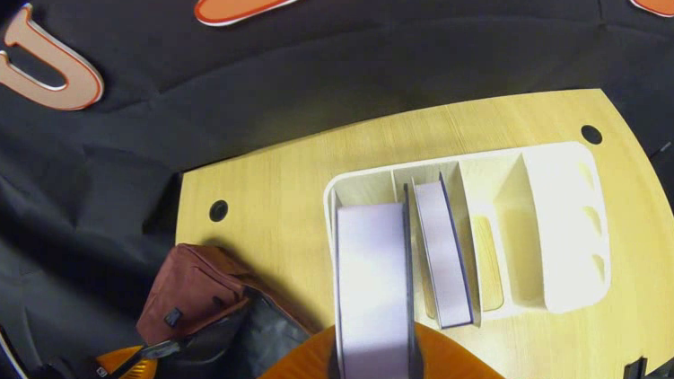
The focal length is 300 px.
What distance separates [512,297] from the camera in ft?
1.222

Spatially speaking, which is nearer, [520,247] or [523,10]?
[523,10]

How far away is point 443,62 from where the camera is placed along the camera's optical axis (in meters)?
0.360

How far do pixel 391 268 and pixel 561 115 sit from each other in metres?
0.643

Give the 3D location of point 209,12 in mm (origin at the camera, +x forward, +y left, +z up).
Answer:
(216, 133, 202)

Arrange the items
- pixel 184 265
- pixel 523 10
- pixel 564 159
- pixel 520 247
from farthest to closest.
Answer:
pixel 184 265 → pixel 520 247 → pixel 564 159 → pixel 523 10

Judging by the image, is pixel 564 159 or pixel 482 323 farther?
pixel 482 323

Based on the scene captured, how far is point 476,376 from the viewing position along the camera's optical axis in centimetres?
7.2

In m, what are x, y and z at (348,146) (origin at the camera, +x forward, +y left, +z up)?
(0.594, -0.023, 0.100)

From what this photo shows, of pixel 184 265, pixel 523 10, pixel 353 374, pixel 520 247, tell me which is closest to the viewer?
pixel 353 374

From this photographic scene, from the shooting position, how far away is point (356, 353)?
3.82 inches

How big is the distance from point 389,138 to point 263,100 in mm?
274

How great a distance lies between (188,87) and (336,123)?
298 millimetres

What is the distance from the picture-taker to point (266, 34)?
27.1 centimetres

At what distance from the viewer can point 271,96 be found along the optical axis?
0.409 meters

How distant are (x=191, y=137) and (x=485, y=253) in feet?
1.856

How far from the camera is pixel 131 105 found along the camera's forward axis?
33.8 cm

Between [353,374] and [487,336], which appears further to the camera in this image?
[487,336]

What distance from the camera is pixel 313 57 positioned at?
0.327 metres

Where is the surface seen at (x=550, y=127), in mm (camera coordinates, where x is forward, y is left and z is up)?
(478, -447, 158)

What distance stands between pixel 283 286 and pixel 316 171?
26.6cm

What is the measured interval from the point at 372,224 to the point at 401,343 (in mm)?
56

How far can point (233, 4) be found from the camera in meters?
0.213
